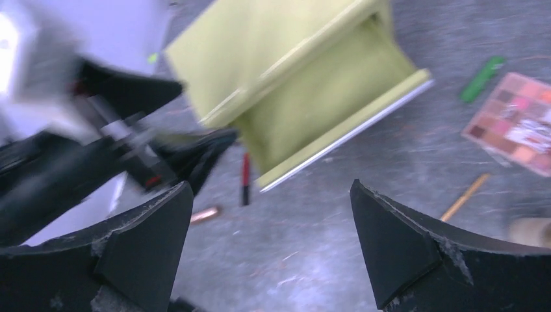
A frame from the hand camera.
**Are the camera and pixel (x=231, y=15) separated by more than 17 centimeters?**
Yes

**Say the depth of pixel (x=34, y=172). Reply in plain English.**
Relative to the camera, pixel (x=34, y=172) sits at a depth of 18.6 centimeters.

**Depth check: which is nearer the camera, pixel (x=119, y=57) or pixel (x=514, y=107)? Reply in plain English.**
Depth-wise, of pixel (x=119, y=57) and pixel (x=514, y=107), the nearer is pixel (x=514, y=107).

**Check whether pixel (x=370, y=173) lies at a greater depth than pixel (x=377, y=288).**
Yes

